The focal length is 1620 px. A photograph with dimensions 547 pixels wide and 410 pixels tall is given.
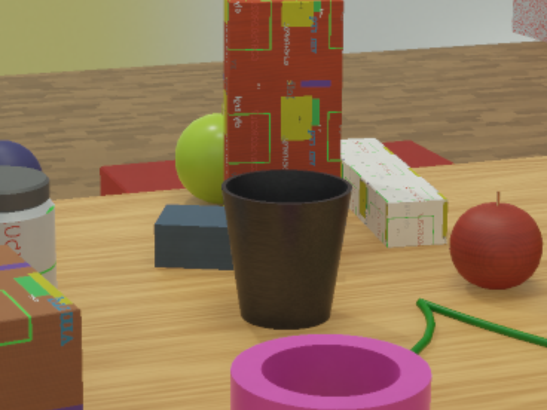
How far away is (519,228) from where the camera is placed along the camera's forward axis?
113.7 centimetres

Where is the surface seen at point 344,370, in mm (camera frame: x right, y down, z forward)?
(40, 94, 927)

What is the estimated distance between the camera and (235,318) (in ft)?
3.62

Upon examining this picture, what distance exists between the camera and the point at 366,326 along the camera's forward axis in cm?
109.1

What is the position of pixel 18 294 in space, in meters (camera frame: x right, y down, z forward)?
(-0.141, 0.050, 0.899)

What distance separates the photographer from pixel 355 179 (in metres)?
1.33

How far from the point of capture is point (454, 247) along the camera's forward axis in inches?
45.41

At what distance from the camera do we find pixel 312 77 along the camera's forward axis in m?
1.26

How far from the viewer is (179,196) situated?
1.39 m

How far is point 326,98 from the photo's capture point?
4.155ft

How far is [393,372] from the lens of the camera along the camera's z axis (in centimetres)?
90.3

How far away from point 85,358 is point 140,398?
75 mm

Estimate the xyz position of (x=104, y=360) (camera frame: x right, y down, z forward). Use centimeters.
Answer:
(-10.7, 9.8, 102.6)
